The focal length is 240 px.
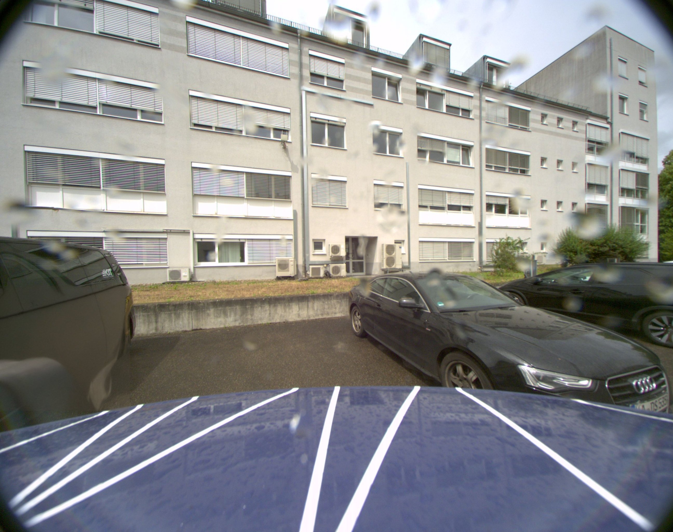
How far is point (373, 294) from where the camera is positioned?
4.70 meters

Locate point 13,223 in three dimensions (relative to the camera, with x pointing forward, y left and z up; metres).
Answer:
(8.34, 11.46, 1.59)

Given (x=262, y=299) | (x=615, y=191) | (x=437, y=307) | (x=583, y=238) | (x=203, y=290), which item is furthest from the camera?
(x=615, y=191)

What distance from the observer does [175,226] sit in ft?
32.6

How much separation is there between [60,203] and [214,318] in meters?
9.03

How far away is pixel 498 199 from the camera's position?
15630mm

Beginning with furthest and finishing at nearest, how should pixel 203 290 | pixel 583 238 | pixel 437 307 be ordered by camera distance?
pixel 583 238
pixel 203 290
pixel 437 307

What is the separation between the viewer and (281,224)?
1127 cm

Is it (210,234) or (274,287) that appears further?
(210,234)

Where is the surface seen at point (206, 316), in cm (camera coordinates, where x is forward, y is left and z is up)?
(542, 302, -109)

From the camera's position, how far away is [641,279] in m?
4.32

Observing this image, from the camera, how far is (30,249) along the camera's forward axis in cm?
866

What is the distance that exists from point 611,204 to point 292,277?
26.6 meters

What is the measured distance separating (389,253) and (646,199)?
26.9 metres

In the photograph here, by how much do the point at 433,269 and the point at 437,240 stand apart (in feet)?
5.62

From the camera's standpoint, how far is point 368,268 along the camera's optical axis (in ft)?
46.4

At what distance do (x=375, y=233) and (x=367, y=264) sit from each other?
216 centimetres

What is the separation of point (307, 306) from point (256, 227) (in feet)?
20.6

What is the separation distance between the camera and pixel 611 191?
19.4m

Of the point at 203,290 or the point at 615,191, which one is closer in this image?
the point at 203,290

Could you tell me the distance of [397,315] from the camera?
10.1 feet

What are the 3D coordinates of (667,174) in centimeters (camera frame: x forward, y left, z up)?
(2636, -3678, 1053)

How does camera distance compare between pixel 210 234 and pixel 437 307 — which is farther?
pixel 210 234
